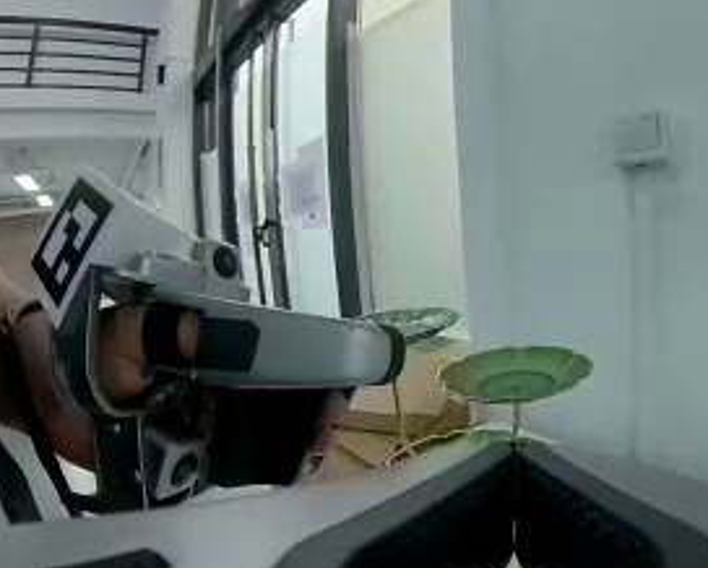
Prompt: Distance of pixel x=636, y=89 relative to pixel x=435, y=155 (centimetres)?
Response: 87.5 cm

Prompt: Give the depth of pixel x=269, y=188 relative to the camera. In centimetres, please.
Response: 240.7 cm

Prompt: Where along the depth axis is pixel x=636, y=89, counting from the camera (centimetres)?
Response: 44.3 cm

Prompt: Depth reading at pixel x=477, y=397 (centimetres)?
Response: 45.4 cm

